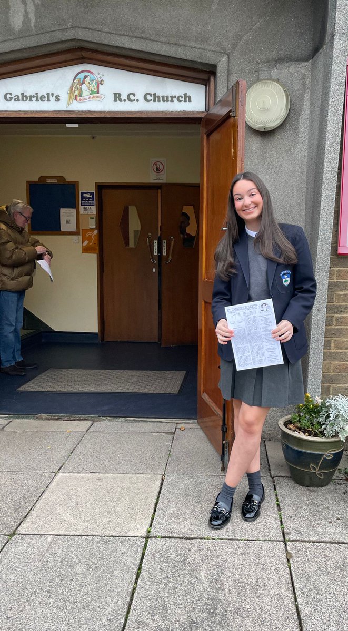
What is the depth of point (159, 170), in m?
7.109
